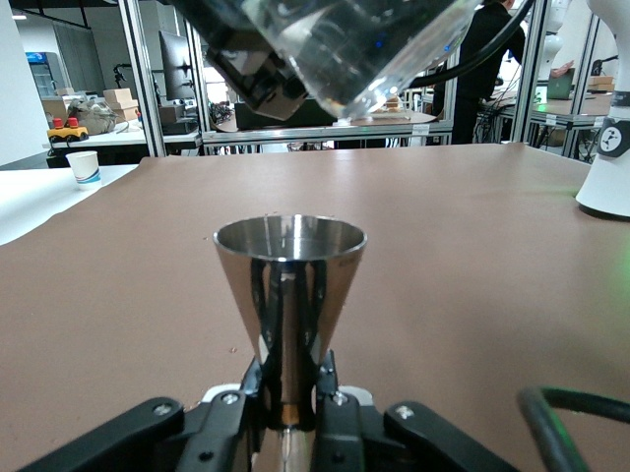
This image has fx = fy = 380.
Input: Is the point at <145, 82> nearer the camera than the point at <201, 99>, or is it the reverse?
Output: the point at <145, 82>
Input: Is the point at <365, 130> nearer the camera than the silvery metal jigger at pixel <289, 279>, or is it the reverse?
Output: the silvery metal jigger at pixel <289, 279>
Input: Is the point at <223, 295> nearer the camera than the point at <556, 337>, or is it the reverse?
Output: the point at <556, 337>
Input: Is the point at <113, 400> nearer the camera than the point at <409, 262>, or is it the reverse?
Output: the point at <113, 400>
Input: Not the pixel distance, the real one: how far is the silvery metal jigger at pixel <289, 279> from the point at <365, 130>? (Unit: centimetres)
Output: 182 centimeters
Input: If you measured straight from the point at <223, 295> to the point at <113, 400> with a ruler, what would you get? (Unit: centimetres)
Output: 16 centimeters
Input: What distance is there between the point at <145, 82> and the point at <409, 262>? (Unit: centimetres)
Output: 99 centimeters
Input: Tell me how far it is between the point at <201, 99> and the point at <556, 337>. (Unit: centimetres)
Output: 175 centimeters
